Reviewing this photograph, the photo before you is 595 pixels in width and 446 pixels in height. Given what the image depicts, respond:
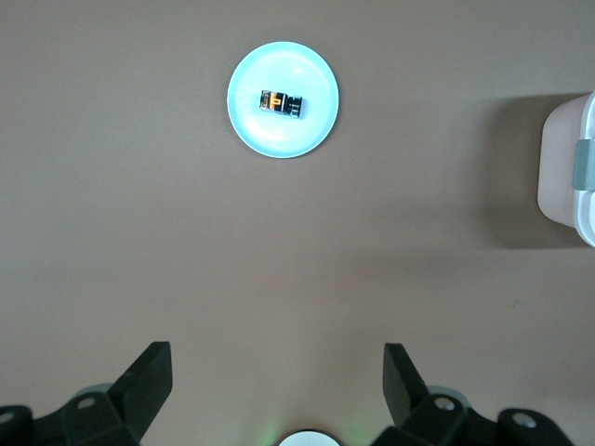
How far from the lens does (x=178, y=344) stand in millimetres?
700

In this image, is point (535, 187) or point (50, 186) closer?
point (535, 187)

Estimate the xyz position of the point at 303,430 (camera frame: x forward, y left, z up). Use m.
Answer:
(0.718, -0.006, -0.409)

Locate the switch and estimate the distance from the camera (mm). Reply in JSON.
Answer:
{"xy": [284, 103], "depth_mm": 577}

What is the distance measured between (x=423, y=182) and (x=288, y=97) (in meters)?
0.270

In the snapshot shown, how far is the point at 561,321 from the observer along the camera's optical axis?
651mm

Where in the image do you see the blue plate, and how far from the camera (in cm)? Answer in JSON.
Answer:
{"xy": [280, 143], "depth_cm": 61.8}

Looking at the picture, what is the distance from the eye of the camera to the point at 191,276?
2.212ft

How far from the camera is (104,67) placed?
2.025 feet

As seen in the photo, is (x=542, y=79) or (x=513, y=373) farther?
(x=513, y=373)

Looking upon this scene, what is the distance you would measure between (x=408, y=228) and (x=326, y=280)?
174 millimetres

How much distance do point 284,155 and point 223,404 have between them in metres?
0.505

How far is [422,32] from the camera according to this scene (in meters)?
0.581

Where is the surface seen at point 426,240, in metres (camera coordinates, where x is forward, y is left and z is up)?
(0.639, -0.223, -0.023)

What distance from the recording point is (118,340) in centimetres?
70.6

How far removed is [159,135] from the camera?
2.074ft

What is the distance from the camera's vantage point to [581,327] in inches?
25.61

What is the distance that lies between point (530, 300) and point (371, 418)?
1.226 ft

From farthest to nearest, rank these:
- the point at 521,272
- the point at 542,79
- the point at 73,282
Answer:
the point at 73,282
the point at 521,272
the point at 542,79
